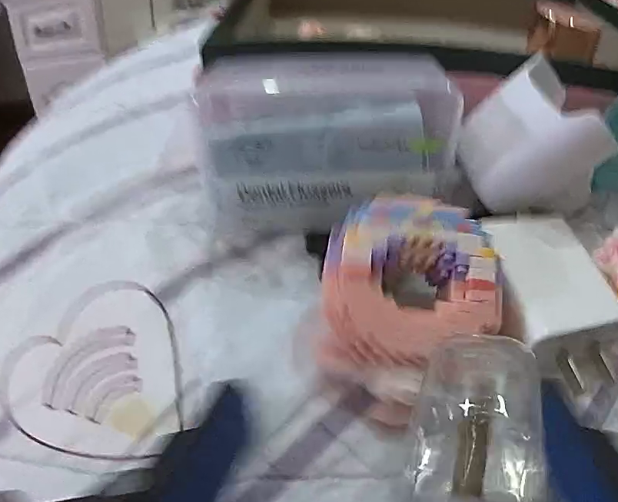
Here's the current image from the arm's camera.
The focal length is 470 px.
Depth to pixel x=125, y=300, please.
around 150 millimeters
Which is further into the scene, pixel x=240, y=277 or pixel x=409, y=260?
pixel x=240, y=277
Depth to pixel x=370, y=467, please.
around 110 millimeters
